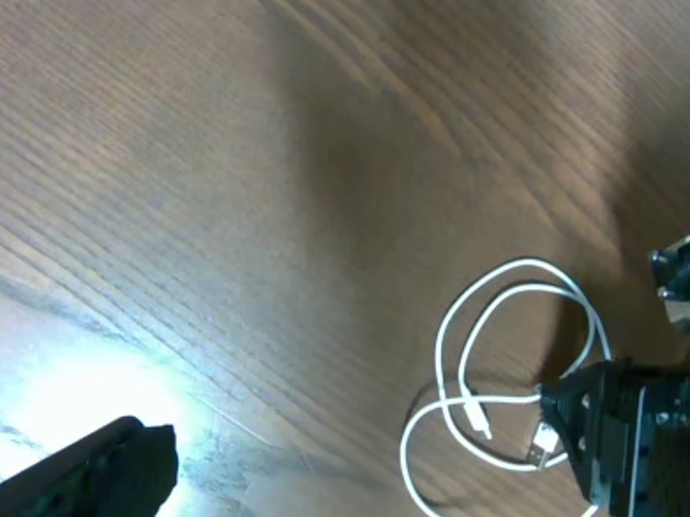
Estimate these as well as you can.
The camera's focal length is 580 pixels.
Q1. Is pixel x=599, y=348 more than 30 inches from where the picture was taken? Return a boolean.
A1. false

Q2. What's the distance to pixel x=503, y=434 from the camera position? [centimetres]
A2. 33.7

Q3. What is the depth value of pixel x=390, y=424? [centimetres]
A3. 32.6

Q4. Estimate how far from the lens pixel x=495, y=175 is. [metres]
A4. 0.336

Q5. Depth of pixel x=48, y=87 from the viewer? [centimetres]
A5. 30.0

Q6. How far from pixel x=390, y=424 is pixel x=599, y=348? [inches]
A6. 5.5

